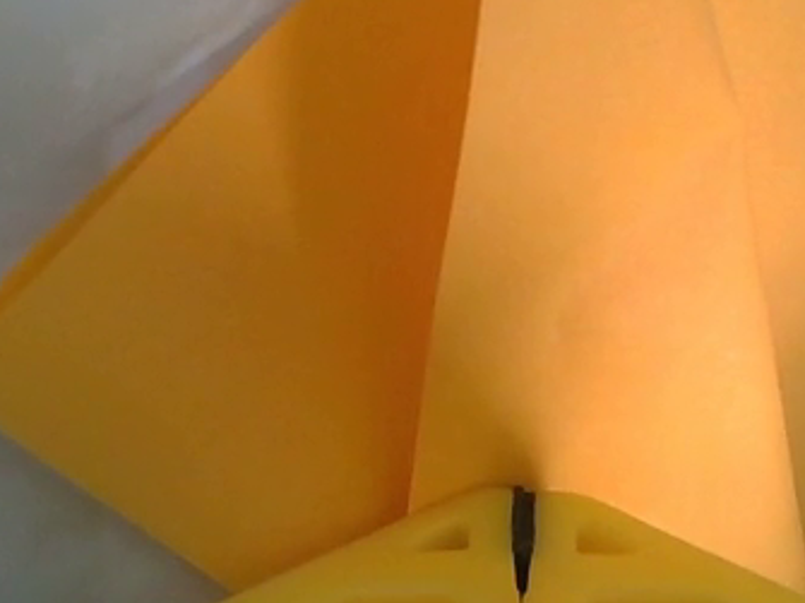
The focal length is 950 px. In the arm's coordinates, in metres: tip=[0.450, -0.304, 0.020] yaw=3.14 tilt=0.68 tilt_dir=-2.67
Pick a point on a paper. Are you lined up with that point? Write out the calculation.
Paper: at (580, 215)
Going straight down, the gripper lands at: (509, 532)
Gap right in the image ≈ 0.004 m
Gap up in the image ≈ 0.033 m
Image right, in the arm's axes = (cos(yaw), sin(yaw)) = (cos(3.14), sin(3.14)) = (-1.000, 0.002)
Image up, in the arm's axes = (-sin(yaw), cos(yaw)) = (-0.002, -1.000)
Move = gap right × image right + gap up × image up = 0.004 × (-1.000, 0.002) + 0.033 × (-0.002, -1.000) = (-0.004, -0.033) m
New position = tip + move = (0.450, -0.304) + (-0.004, -0.033) = (0.446, -0.337) m
Length of the move = √((-0.004)² + (-0.033)²) = 0.033 m
Lined up (within 0.02 m)? 0.033 ≥ 0.02, so no
